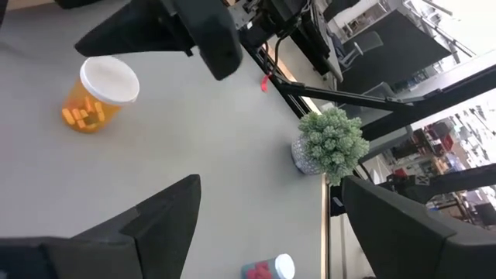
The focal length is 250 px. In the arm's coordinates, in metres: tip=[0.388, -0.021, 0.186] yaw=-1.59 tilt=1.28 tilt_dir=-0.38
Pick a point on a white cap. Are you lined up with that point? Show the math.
White cap: at (98, 94)
Going straight down, the gripper lands at: (94, 269)
Error right in the picture: about -0.069 m
Error up in the picture: about 0.095 m
Picture right, in the arm's axes = (cos(yaw), sin(yaw)) = (cos(-1.59), sin(-1.59)) = (-0.019, -1.000)
Picture up, in the arm's axes = (-sin(yaw), cos(yaw)) = (1.000, -0.019)
Move = error right * picture right + error up * picture up = -0.069 * (-0.019, -1.000) + 0.095 * (1.000, -0.019) = (0.096, 0.067) m
Goal = tip + move = (0.388, -0.021) + (0.096, 0.067) = (0.484, 0.046) m
Length of the move = sqrt(0.096^2 + 0.067^2) = 0.117 m
Lined up (within 0.02 m)? 0.117 >= 0.02, so no
